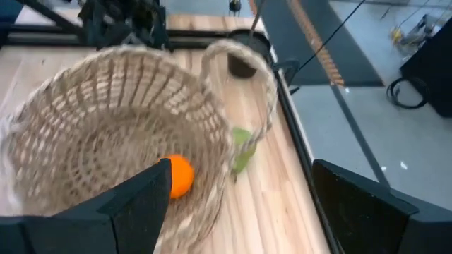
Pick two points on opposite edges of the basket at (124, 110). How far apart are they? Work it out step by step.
Real size ≈ 24.6 cm
Edge pixels: (23, 105), (234, 155)
Size in the image = √((234 − 23)² + (155 − 105)²) = 217 px
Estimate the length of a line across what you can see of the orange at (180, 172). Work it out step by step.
Real size ≈ 7.5 cm
Edge pixels: (178, 154), (183, 194)
Size in the image = √((183 − 178)² + (194 − 154)²) = 40 px
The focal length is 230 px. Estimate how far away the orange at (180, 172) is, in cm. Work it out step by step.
Depth = focal length × real size ÷ size in the image = 230 × 7.5 ÷ 40 = 43.1 cm
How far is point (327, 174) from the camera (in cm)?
9.4
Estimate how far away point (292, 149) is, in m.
0.558
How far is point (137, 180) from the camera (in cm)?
8.0
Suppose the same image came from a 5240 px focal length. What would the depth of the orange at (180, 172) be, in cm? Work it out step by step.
Depth = focal length × real size ÷ size in the image = 5240 × 7.5 ÷ 40 = 982.5 cm
